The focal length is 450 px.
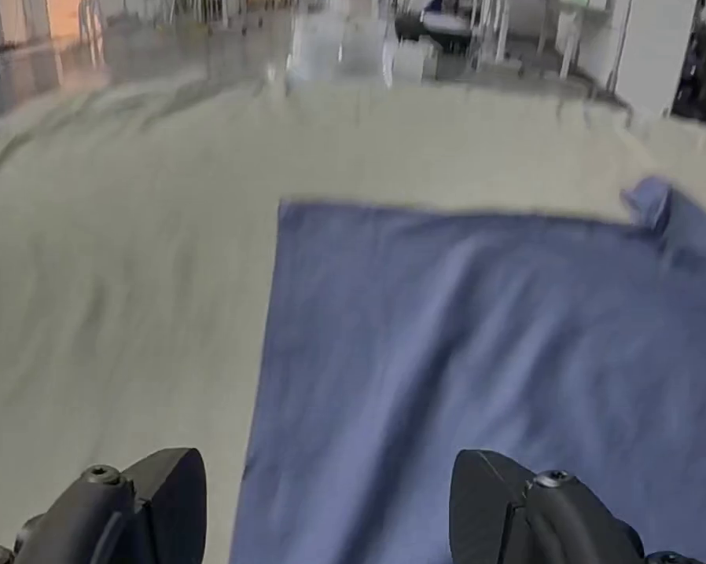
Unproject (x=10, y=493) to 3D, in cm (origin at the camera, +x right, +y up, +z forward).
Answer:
(-21.7, -14.1, 21.1)

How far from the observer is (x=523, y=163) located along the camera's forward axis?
63.5 centimetres

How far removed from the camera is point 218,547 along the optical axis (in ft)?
0.702

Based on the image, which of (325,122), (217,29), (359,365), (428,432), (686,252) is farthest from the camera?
(217,29)

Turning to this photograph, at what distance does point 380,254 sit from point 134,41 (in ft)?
18.397

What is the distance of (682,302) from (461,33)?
13.046 feet

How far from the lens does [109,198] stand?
1.639 ft

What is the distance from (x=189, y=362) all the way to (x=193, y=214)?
0.708 feet

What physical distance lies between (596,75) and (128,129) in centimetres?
399.2

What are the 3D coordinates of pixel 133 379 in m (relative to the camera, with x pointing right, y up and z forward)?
(-0.160, -0.073, 0.298)

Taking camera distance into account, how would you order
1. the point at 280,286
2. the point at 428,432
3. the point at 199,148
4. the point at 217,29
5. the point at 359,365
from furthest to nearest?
the point at 217,29, the point at 199,148, the point at 280,286, the point at 359,365, the point at 428,432

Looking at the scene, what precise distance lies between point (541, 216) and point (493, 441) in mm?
322

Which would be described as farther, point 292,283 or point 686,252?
point 686,252

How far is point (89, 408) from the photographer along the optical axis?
0.273m

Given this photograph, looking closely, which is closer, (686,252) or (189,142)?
(686,252)

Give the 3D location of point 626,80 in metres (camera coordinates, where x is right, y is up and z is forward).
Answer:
(2.129, 1.511, 2.808)

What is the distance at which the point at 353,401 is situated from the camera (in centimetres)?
30.0

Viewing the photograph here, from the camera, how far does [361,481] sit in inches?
9.98

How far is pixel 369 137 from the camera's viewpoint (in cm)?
67.0

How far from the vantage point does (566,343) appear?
351mm

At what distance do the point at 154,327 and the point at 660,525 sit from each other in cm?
40.0

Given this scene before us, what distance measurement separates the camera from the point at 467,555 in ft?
0.319

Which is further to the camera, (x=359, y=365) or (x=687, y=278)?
(x=687, y=278)
